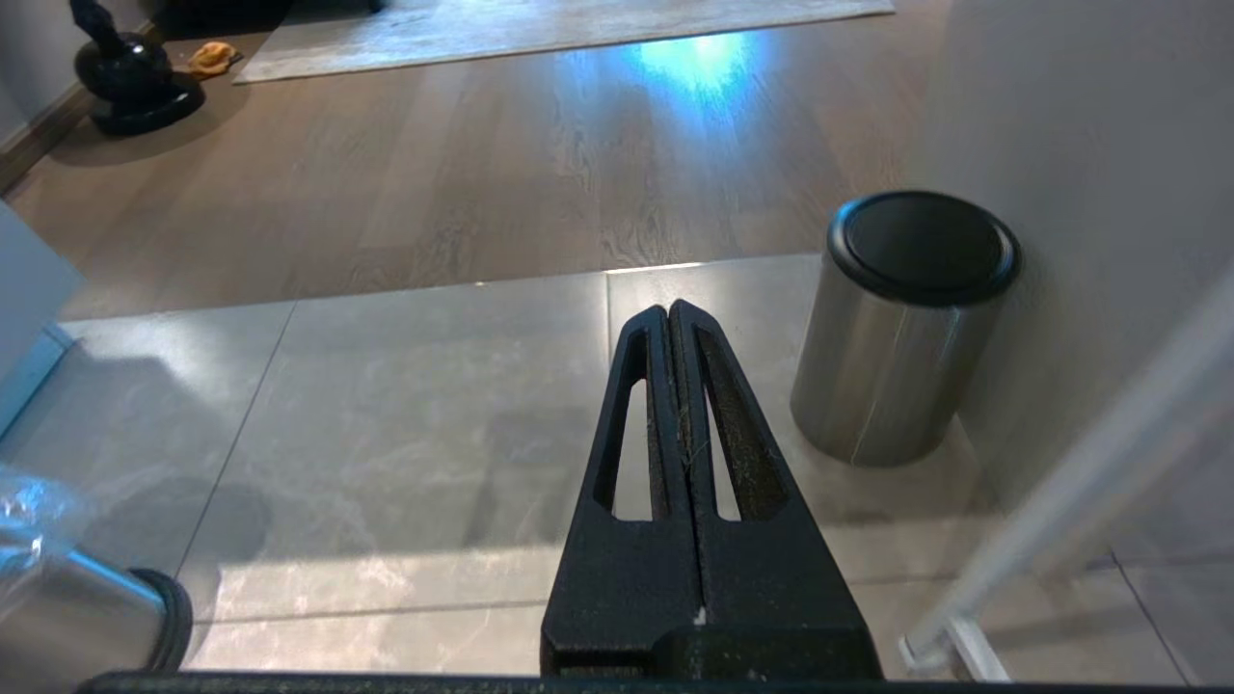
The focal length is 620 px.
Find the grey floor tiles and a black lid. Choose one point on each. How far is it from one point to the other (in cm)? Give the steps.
Grey floor tiles: pixel (406, 404), depth ≈ 96.7 cm
Black lid: pixel (924, 247), depth ≈ 67.9 cm
Gap across the image ≈ 69.7 cm
Depth gap = 96.7 − 67.9 = 28.8 cm
Total distance = √(gap across the image² + depth gap²) = √(69.7² + 28.8²) = 75.4 cm
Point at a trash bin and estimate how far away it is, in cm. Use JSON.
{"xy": [86, 601], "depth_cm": 64.3}
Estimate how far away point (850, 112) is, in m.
1.410
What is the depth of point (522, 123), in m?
1.499
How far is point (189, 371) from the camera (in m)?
1.047
